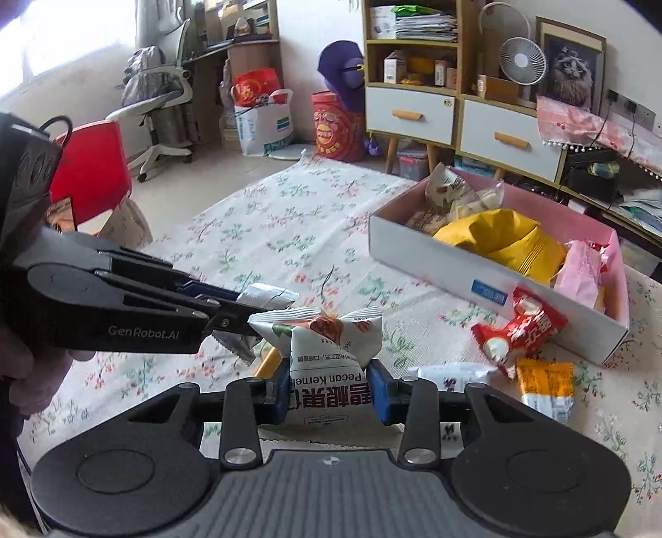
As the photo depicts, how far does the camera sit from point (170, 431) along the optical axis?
6.0cm

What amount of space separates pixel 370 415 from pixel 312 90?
1797 mm

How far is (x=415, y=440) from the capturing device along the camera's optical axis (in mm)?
63

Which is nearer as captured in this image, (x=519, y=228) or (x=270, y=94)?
(x=519, y=228)

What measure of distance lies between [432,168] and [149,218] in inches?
49.03

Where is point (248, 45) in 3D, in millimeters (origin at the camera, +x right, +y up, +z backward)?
(-494, 1450, -1319)

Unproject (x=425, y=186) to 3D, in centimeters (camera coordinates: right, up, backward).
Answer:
(11.0, 12.7, -34.1)

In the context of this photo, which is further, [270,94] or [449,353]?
[270,94]

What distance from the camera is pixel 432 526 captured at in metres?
0.036

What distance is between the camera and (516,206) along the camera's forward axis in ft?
1.116

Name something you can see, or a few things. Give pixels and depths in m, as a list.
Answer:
- white pecan kernel packet [331,344]: 0.125 m
- red packet [521,331]: 0.186 m
- white box [455,265]: 0.242 m
- red chair [91,174]: 0.384 m
- silver packet [265,296]: 0.190 m
- orange packet [546,385]: 0.169 m

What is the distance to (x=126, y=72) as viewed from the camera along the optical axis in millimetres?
1259

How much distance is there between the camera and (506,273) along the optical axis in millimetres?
211

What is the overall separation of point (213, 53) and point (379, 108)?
4.367 ft

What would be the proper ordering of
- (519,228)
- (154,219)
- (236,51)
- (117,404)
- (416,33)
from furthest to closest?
(236,51) → (154,219) → (416,33) → (519,228) → (117,404)

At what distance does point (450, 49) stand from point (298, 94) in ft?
3.312

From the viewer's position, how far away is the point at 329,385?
119mm

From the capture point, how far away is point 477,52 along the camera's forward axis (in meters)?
0.769
